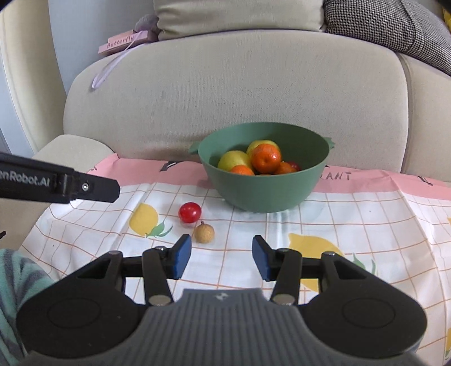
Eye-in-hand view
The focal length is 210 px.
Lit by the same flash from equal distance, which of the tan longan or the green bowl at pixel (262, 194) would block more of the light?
The green bowl.
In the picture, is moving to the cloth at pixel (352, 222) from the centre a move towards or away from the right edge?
Towards.
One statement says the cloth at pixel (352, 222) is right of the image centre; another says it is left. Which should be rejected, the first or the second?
The second.
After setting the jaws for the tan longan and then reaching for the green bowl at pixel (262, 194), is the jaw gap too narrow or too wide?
Too narrow.
